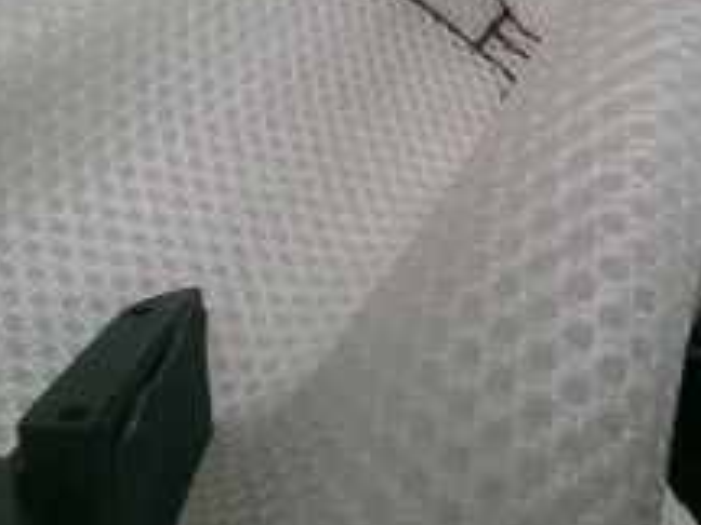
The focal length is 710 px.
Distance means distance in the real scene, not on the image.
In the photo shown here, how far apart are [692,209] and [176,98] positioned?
99mm

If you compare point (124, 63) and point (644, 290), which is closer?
point (644, 290)

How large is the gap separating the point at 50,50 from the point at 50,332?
53 mm

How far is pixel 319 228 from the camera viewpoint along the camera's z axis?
0.14 metres

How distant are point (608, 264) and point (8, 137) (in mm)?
101

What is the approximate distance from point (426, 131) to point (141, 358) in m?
0.10

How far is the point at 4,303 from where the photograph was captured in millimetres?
110

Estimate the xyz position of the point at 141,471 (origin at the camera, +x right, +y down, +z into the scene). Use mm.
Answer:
(-21, 21, 70)

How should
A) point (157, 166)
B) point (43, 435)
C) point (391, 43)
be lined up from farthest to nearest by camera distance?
point (391, 43) > point (157, 166) > point (43, 435)

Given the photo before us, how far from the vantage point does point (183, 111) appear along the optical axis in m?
0.14

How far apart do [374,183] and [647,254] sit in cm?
8.5

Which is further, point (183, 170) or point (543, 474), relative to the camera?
point (183, 170)

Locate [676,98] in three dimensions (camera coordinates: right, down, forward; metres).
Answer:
(0.035, -0.018, 0.077)

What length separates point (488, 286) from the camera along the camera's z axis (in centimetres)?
7.1

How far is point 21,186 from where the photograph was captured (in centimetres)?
12.2

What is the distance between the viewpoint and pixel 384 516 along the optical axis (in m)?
0.07

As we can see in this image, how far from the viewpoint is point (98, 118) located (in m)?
0.13

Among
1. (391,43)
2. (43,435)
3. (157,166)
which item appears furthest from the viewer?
(391,43)

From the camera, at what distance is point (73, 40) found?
129 mm

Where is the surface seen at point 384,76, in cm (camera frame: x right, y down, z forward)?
(0.8, -4.2, 16.2)

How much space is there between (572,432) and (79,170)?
0.10 m

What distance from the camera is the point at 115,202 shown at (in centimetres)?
12.8

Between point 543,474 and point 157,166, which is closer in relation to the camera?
point 543,474
